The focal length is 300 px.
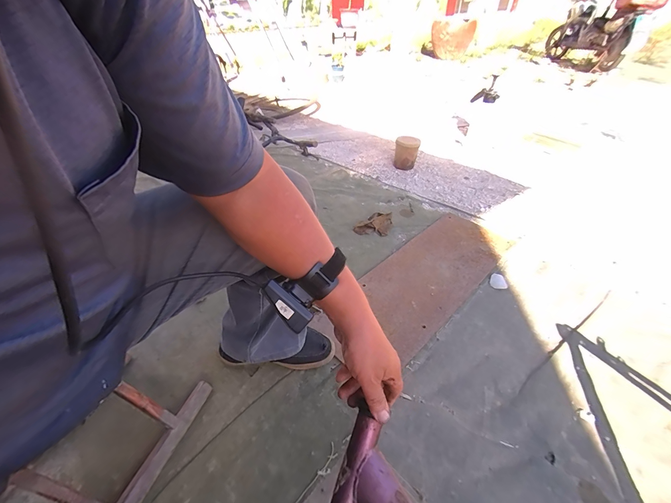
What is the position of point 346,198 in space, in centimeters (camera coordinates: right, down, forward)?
(4.9, -23.0, 129.8)

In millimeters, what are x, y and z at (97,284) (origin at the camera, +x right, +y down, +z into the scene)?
(-174, 24, 218)

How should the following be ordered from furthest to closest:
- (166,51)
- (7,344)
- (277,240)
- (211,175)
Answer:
(277,240) → (211,175) → (166,51) → (7,344)

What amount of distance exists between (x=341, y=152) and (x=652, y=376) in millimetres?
1519

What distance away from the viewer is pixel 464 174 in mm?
1462

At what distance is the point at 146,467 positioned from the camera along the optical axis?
53.5 centimetres

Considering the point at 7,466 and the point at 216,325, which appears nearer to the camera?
the point at 7,466

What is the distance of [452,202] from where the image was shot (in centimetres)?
127.3

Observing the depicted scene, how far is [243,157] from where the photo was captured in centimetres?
28.4

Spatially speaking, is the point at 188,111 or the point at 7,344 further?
the point at 188,111

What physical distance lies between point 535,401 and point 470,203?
82.9cm

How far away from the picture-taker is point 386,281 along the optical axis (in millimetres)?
903

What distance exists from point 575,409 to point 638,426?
10.2 cm

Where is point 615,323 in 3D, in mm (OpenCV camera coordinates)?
(707, 182, 753)

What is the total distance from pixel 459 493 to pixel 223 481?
41.7 cm

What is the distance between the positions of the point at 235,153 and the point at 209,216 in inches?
5.49

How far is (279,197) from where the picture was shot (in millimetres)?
324

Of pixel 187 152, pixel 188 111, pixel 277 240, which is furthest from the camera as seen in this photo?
pixel 277 240

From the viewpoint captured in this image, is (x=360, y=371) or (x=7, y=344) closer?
(x=7, y=344)

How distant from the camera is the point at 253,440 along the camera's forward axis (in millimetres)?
589

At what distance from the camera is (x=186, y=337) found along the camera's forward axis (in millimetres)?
754

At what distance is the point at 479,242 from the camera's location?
1016 mm

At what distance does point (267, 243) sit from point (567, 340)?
0.78 metres
